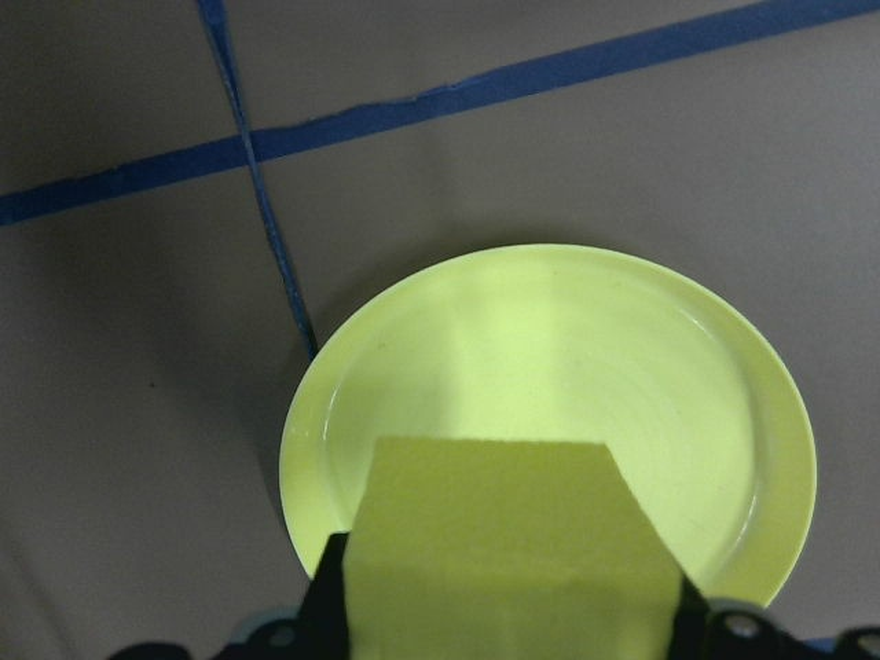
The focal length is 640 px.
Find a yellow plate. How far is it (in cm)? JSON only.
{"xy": [524, 343], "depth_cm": 23.9}
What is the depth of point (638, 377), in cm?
24.1
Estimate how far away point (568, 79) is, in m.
0.21
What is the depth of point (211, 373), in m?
0.26
